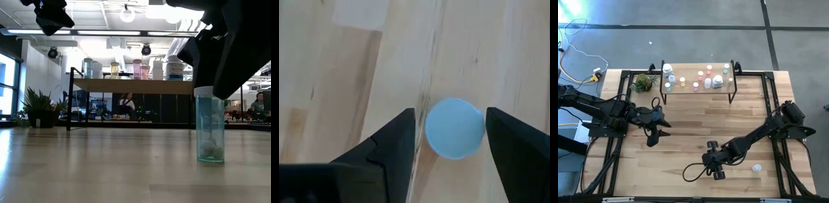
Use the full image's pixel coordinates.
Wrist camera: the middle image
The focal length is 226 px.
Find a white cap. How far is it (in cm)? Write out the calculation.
Position in the image: (455, 127)
Opposite edges: (444, 157), (463, 100)
Apparent size = sqrt((463 - 444)**2 + (157 - 100)**2) = 60 px
Actual size ~ 2.6 cm
Distance = focal length * actual size / apparent size = 226 * 2.6 / 60 = 9.8 cm
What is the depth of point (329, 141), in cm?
16.3
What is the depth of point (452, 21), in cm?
17.0
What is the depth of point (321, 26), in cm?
17.6
